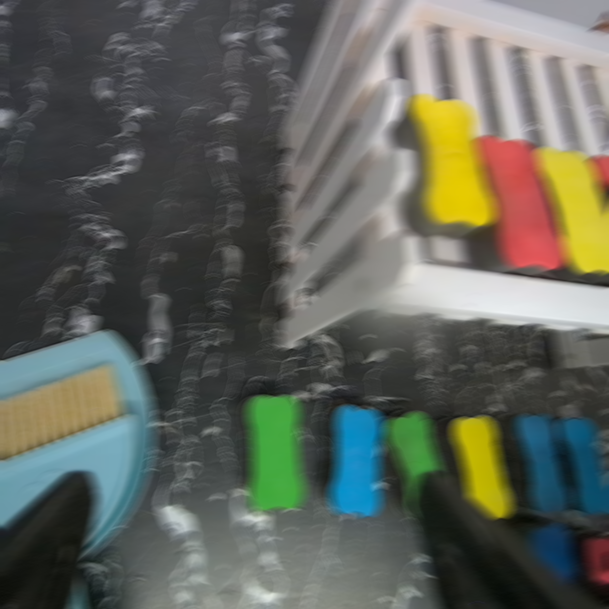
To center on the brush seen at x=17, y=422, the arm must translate left.
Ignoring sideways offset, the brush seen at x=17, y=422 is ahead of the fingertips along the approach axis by 10.4 cm.
